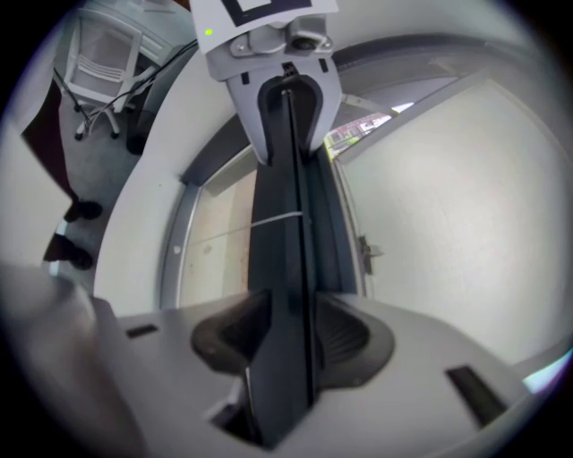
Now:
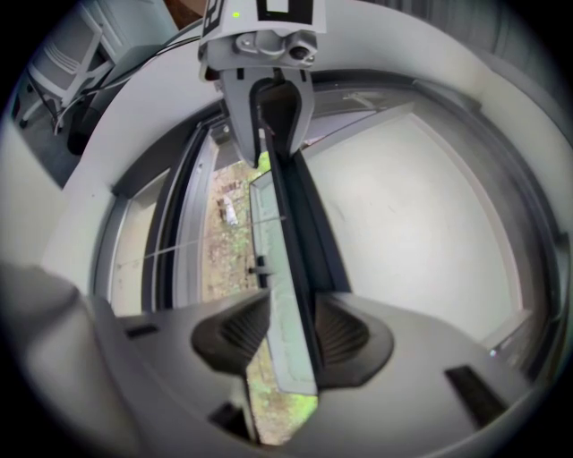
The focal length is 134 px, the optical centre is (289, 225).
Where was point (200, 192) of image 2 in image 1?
hidden
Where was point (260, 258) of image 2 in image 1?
[361, 237]
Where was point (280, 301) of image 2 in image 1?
[382, 286]
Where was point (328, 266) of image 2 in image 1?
on the gripper
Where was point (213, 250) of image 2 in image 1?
hidden
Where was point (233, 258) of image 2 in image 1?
hidden
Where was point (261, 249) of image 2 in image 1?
[359, 227]
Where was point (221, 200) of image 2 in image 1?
hidden
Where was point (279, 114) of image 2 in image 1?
moved
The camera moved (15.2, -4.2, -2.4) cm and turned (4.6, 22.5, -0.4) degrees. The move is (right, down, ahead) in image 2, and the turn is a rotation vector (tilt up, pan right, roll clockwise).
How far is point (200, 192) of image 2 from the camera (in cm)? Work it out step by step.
Same point in image 1: hidden, so can't triangulate
Depth ≈ 31.1 cm
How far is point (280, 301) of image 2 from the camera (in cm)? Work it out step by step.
Same point in image 1: (382, 286)
Lens distortion: too large to triangulate
Depth ≈ 40.1 cm
